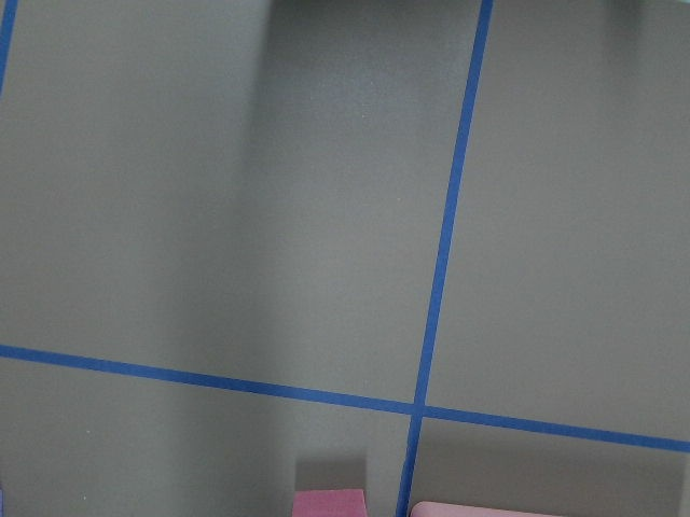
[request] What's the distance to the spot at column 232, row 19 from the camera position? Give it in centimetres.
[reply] 43.2 cm from the camera.
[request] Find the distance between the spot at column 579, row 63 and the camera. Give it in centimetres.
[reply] About 44.9 cm from the camera.
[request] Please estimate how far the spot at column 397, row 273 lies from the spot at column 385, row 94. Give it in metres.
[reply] About 0.158 m, straight-line.
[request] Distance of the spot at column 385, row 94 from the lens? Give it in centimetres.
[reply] That's 43.9 cm.
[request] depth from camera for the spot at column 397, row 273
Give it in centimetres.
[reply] Around 43.9 cm.
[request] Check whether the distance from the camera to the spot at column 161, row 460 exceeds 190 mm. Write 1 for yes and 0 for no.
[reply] 1
